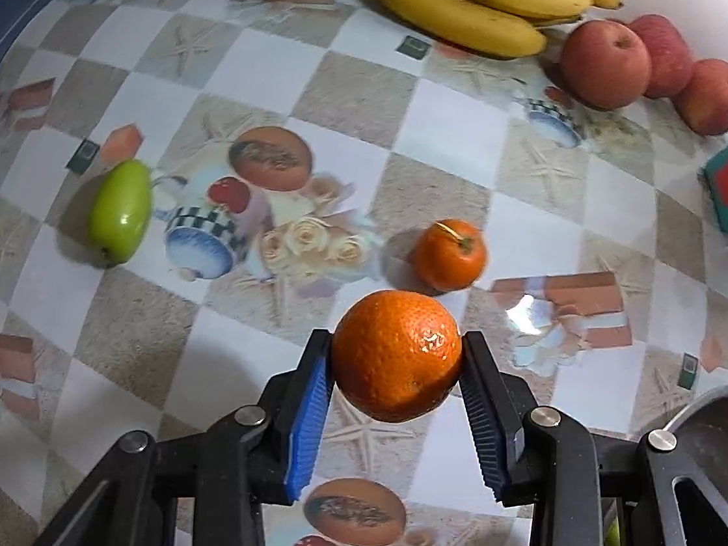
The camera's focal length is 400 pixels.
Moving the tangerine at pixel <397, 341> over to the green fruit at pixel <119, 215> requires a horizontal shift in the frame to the left.
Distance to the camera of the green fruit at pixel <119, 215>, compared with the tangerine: farther.
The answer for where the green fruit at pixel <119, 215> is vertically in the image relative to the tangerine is up.
